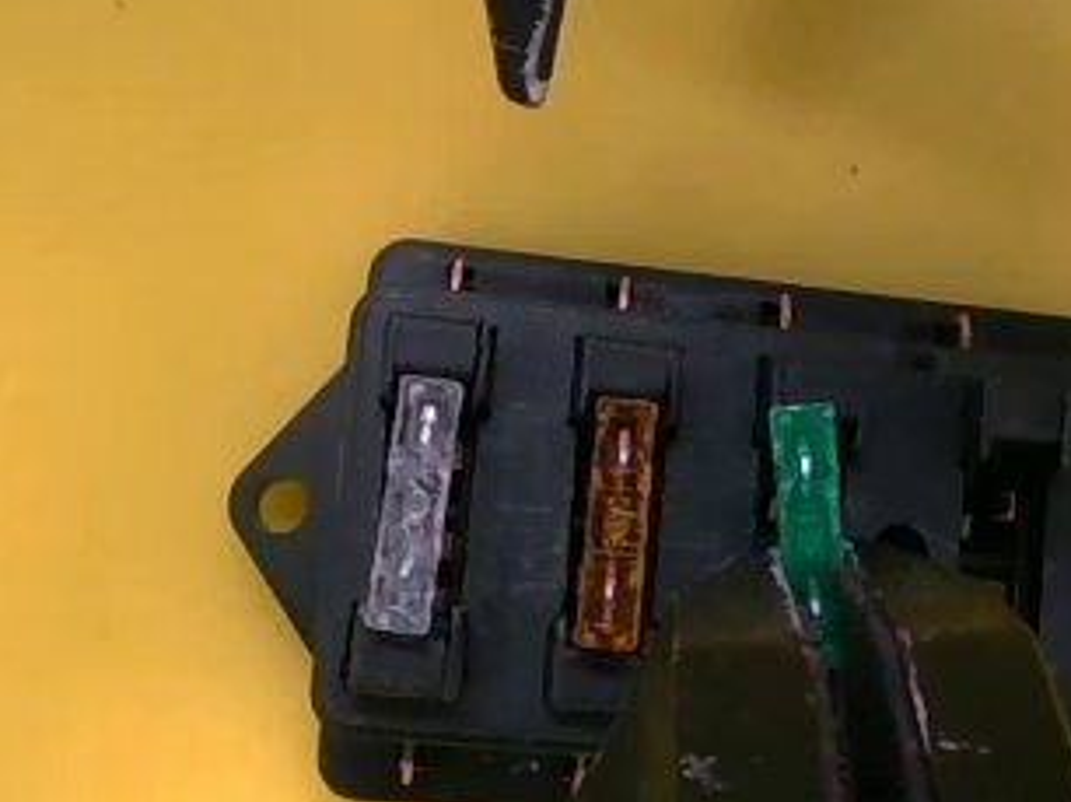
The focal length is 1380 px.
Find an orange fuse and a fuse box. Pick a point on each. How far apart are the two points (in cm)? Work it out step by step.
Orange fuse: at (617, 551), depth ≈ 11.3 cm
Fuse box: at (512, 520), depth ≈ 11.3 cm
Difference across the image ≈ 0.9 cm
Depth difference = 11.3 − 11.3 = 0.0 cm
Straight-line distance = √(difference across the image² + depth difference²) = √(0.9² + 0.0²) = 0.9 cm
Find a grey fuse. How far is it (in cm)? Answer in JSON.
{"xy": [421, 513], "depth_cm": 10.9}
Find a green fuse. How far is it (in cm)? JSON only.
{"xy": [799, 506], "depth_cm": 10.6}
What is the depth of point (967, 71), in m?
0.14
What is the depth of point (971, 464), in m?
0.12
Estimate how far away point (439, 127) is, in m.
0.13
